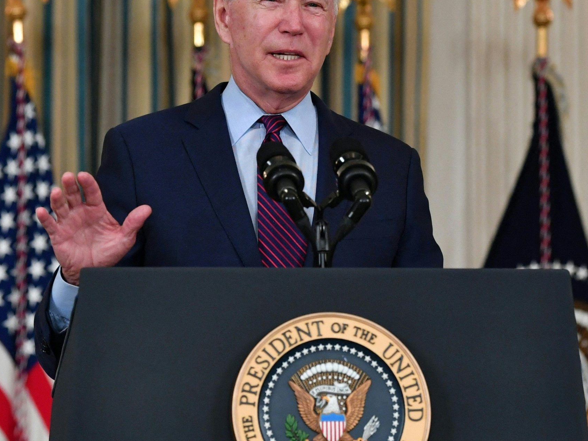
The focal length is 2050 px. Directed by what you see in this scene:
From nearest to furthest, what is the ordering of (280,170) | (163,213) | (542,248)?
(280,170)
(163,213)
(542,248)

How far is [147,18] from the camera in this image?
30.5 ft

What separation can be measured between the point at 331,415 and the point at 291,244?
1.30 meters

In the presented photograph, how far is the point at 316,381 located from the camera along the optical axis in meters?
2.54

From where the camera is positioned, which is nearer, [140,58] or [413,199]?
[413,199]

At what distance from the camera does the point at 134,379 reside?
256cm

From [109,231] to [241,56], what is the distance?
1.14 m

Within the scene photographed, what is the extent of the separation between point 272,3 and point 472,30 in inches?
219

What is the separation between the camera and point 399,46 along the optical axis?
31.5 feet

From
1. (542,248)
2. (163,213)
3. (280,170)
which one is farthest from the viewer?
(542,248)

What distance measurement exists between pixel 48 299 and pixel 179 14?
583 cm

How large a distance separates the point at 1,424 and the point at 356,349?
5.96 metres

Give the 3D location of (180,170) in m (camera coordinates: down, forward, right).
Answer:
(-0.10, 4.03, -0.22)

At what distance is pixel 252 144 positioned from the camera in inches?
167

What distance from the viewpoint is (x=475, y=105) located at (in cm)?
963

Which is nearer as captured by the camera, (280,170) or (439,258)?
(280,170)

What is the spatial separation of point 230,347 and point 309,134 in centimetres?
175

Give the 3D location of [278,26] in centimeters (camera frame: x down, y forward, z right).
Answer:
(-39, 417, -3)

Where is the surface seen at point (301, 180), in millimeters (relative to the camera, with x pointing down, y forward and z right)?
(-56, 2881, 11)

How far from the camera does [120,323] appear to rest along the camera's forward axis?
8.50ft

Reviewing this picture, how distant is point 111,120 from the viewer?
9.23 meters

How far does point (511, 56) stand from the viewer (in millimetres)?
9678

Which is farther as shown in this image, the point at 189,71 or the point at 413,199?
the point at 189,71
